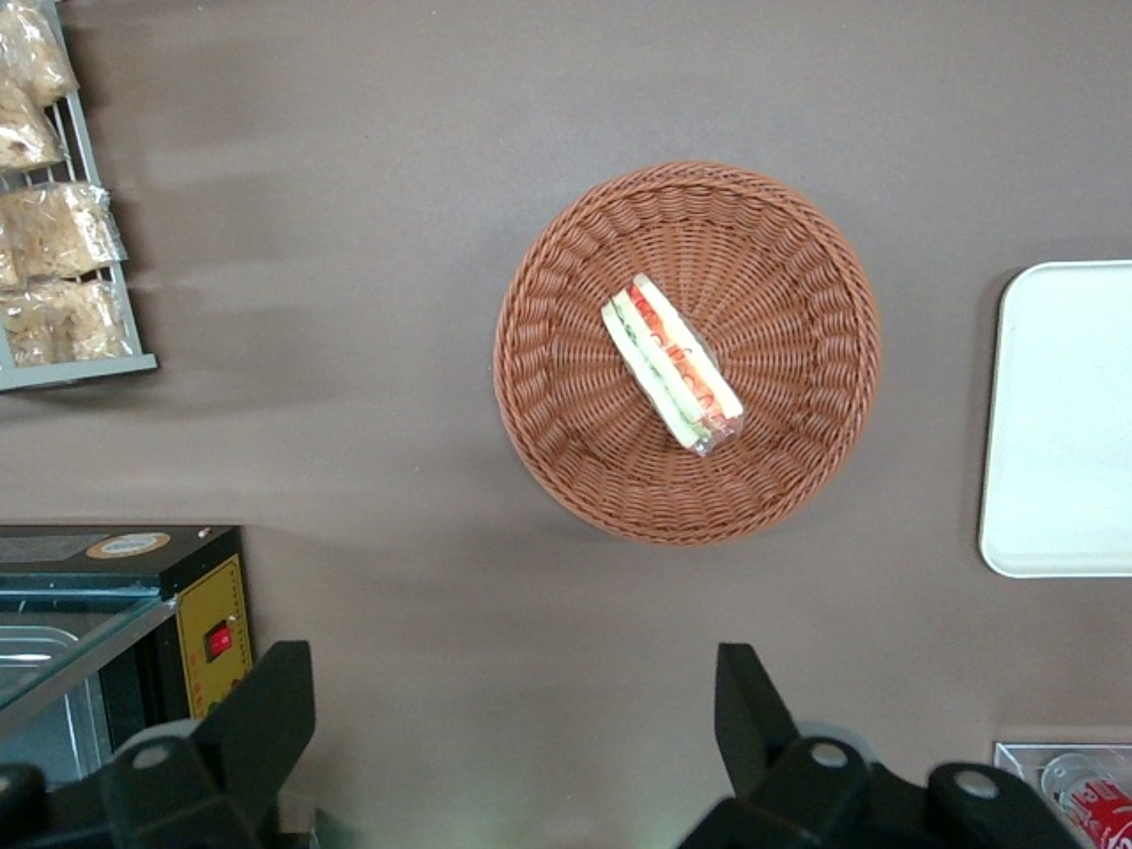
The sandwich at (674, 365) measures 2.1 inches across.
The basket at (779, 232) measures 11.4 inches across.
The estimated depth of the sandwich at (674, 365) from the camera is 19.2 inches.
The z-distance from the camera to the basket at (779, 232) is 20.6 inches.
